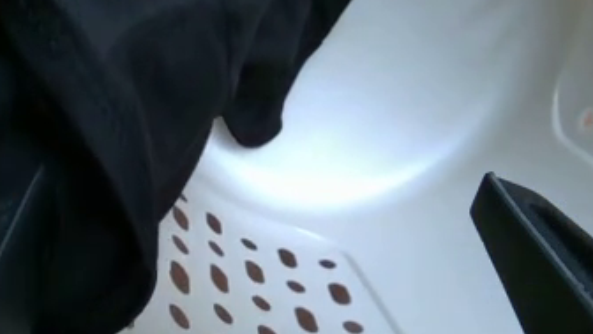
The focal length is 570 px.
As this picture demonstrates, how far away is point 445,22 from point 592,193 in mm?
150

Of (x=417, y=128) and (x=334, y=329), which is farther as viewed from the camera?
(x=417, y=128)

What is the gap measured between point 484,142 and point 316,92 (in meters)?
0.13

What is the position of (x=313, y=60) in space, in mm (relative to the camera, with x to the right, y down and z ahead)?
(11, -76, 429)

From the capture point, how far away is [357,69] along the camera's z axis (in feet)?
1.43

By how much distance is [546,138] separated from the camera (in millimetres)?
409

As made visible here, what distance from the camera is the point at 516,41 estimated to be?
1.372 feet

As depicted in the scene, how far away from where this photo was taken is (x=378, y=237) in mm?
433

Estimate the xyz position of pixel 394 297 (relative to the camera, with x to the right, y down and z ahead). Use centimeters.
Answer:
(6.4, 8.7, 38.3)

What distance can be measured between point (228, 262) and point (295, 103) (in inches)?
5.58

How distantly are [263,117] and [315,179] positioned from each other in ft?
0.24

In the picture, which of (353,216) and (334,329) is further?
(353,216)

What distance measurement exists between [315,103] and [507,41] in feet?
0.45

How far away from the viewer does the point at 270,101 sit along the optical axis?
39.0 centimetres

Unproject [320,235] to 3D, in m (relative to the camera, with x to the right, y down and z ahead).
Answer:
(0.017, 0.053, 0.438)

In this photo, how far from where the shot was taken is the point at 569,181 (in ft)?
1.25

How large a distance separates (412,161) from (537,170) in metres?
0.09

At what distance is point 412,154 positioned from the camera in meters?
0.46

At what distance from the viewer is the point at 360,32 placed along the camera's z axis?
0.43m

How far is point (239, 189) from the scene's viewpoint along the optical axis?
43.1 cm

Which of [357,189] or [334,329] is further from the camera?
[357,189]
